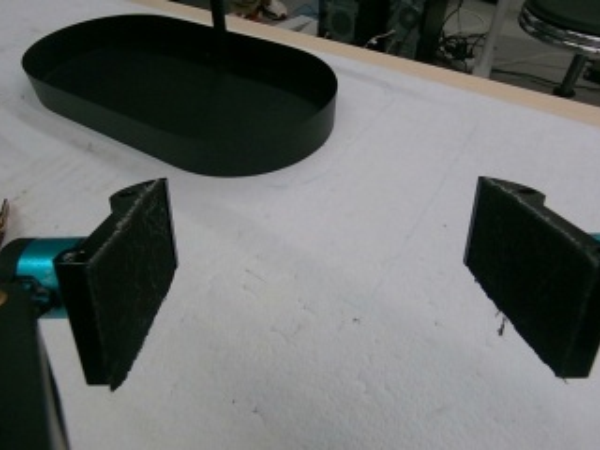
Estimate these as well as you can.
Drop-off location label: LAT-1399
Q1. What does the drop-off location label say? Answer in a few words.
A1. LAT-1399

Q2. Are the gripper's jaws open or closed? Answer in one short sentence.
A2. The jaws are open, with a wide gap between them.

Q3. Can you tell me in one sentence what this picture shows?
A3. Two black gripper fingers reach over a white-covered table with a black oval tray on it, and some equipment and a stool are in the background.

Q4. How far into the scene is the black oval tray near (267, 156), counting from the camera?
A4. 10.7 inches

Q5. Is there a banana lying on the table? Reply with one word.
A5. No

